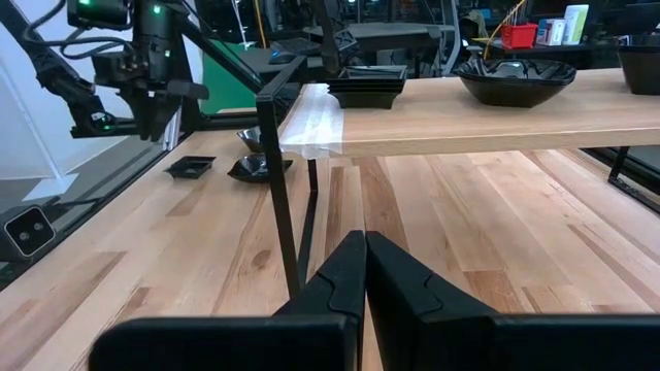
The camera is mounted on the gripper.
What is the depth value of the spot at pixel (6, 274)?
0.354 meters or so.

How far are the spot at pixel (6, 274) and the spot at pixel (350, 336) from each other?
It comes to 0.478 meters.

what's the real distance the spot at pixel (601, 209) to the spot at pixel (473, 310)
Straight line: 0.439 meters.

Estimate the camera's range to the spot at pixel (509, 110).
Close to 0.258 meters.

Identify the one closer to the camera: the spot at pixel (473, 310) or the spot at pixel (601, 209).
Closer: the spot at pixel (473, 310)

By what amount is the spot at pixel (328, 250) deeper than the spot at pixel (350, 336)?
It's 0.322 meters farther away.

How far apart, point to point, are the spot at pixel (328, 250) and the spot at pixel (31, 105)?
About 2.257 meters.

